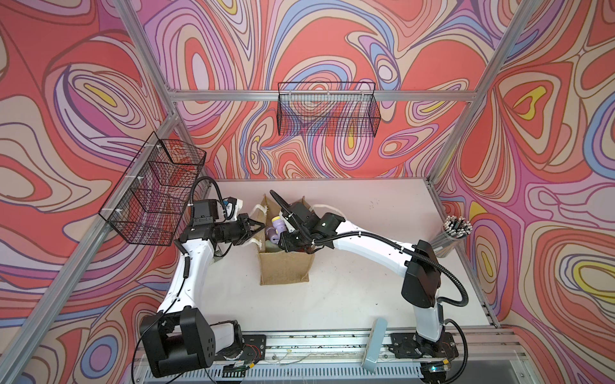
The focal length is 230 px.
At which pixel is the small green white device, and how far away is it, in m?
(216, 258), 0.928 m
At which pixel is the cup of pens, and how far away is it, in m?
(454, 230), 0.823 m
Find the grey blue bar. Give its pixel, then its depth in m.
(380, 324), 0.773 m
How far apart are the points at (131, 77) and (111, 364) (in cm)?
85.3
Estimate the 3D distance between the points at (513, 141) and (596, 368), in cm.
62.5
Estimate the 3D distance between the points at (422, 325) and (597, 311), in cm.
38.6
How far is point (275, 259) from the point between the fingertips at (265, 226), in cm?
12.1
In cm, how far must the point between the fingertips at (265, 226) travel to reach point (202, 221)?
21.1
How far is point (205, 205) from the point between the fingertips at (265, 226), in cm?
21.4
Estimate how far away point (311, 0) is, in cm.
71.3
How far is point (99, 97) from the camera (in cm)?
62.8
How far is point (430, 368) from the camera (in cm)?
72.7
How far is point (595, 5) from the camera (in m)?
0.544
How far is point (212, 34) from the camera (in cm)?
77.6
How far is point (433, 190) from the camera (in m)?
1.247
